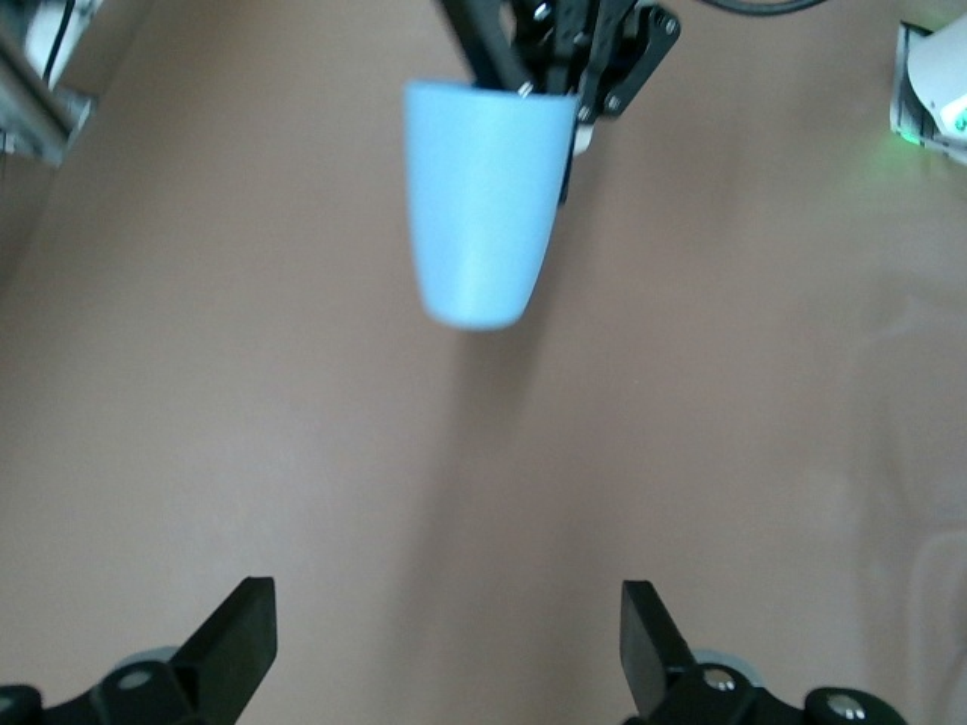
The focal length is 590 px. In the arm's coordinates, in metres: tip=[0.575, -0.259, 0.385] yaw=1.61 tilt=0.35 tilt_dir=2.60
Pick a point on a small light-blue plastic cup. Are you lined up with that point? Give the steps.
Small light-blue plastic cup: pixel (488, 151)
Going straight down, the gripper lands at: (397, 521)
Error right in the picture ≈ 0.033 m
Error up in the picture ≈ 0.199 m
Picture right, in the arm's axes = (cos(yaw), sin(yaw)) = (cos(1.61), sin(1.61)) = (-0.039, 0.999)
Picture up, in the arm's axes = (-sin(yaw), cos(yaw)) = (-0.999, -0.039)
Move = error right × picture right + error up × picture up = 0.033 × (-0.039, 0.999) + 0.199 × (-0.999, -0.039) = (-0.200, 0.025) m
Target = tip + move = (0.575, -0.259) + (-0.200, 0.025) = (0.375, -0.234) m
Distance to move = √((-0.200)² + 0.025²) = 0.202 m
Lined up (within 0.02 m)? 0.202 ≥ 0.02, so no
